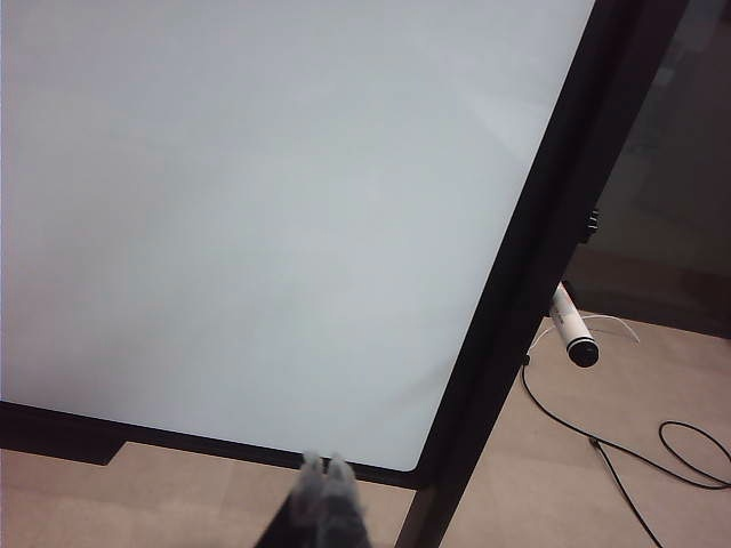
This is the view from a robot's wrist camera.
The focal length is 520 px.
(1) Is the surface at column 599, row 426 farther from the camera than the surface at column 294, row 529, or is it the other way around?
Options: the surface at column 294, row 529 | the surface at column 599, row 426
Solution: the surface at column 599, row 426
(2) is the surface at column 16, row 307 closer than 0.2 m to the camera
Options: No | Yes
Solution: No
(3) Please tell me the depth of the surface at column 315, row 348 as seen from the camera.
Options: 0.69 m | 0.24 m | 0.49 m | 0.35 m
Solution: 0.35 m
